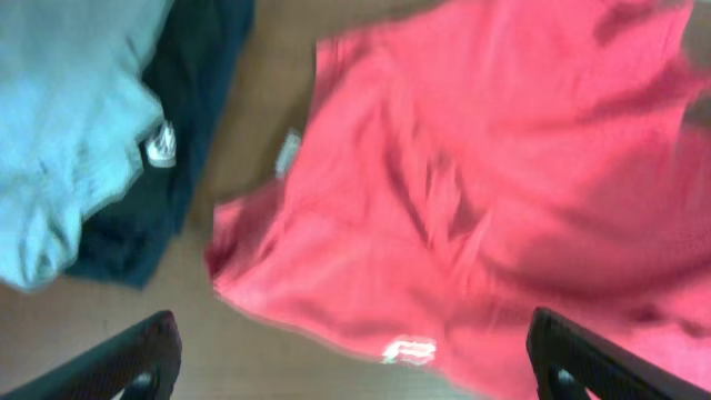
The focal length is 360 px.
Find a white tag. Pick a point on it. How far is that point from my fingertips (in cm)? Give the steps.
Where the fingertips would meet: pixel (352, 327), depth ~ 9.5 cm
White tag: pixel (292, 142), depth ~ 30.8 cm
Ahead = object depth - fingertip depth = 30.8 - 9.5 = 21.3 cm
Right of the fingertips ~ -5.3 cm
Down from the fingertips ~ -8.3 cm
Straight-line distance = sqrt(ahead**2 + right**2 + down**2) = sqrt(21.3**2 + (-5.3)**2 + (-8.3)**2) = 23.5 cm
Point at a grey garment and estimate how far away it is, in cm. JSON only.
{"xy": [80, 110], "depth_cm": 20.9}
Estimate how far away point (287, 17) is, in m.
0.31
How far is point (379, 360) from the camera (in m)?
0.32
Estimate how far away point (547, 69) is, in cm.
32.8
